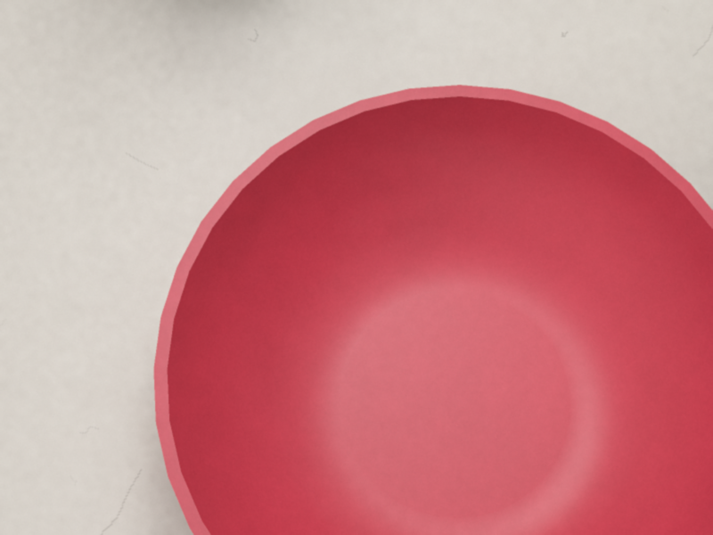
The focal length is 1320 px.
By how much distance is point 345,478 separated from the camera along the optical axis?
319mm

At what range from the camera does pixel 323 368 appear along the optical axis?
0.33 m

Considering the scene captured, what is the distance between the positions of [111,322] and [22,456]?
39mm

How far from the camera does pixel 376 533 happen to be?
1.032ft

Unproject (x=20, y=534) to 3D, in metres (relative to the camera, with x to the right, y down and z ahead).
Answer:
(-0.081, 0.064, 0.318)

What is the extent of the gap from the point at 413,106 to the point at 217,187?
6.1 centimetres

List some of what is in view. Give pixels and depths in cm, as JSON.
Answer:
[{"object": "bowl", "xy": [445, 330], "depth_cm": 33.0}]

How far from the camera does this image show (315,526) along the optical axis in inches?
12.18

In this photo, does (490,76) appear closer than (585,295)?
No

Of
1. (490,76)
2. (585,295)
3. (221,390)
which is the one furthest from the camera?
(490,76)

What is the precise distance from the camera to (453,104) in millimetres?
315

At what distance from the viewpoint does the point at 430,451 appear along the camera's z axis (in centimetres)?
32.1

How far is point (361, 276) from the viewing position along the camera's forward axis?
33.3cm

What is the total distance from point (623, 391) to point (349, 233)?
7.8 centimetres

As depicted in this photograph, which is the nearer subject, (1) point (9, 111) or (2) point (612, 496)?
(2) point (612, 496)

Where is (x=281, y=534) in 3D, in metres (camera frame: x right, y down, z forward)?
(-0.017, 0.061, 0.302)

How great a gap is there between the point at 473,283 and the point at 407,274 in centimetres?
1.7

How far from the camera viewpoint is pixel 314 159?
1.035ft
